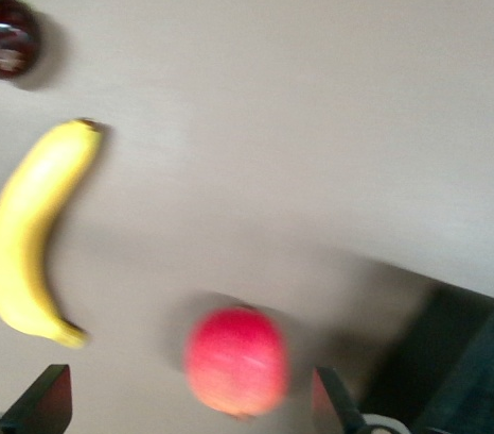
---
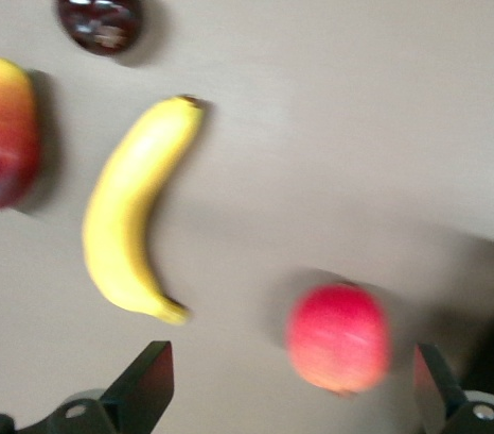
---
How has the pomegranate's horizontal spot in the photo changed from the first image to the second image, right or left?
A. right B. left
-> A.
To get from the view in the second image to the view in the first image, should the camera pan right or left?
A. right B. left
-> A.
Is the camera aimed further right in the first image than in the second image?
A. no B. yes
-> B.
